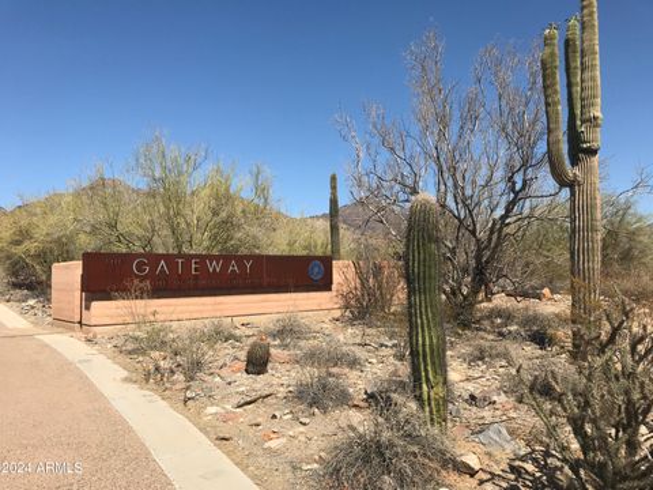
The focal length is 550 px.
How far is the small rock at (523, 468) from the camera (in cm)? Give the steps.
Edges: (508, 468), (537, 468)
Actual size ≈ 25.0 cm
Apparent size = 537 - 508 = 29 px
Distance = focal length * actual size / apparent size = 550 * 25.0 / 29 = 474.1 cm
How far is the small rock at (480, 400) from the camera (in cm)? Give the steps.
Edges: (467, 398), (494, 403)
Actual size ≈ 34.1 cm
Apparent size = sqrt((494 - 467)^2 + (403 - 398)^2) = 27 px
Distance = focal length * actual size / apparent size = 550 * 34.1 / 27 = 694.6 cm
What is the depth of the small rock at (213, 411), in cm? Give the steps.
Edges: (204, 412), (224, 410)
Actual size ≈ 24.6 cm
Apparent size = sqrt((224 - 204)^2 + (412 - 410)^2) = 20 px
Distance = focal length * actual size / apparent size = 550 * 24.6 / 20 = 676.5 cm
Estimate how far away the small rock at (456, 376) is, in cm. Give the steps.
Edges: (447, 373), (466, 378)
Actual size ≈ 29.0 cm
Apparent size = sqrt((466 - 447)^2 + (378 - 373)^2) = 20 px
Distance = focal length * actual size / apparent size = 550 * 29.0 / 20 = 797.5 cm
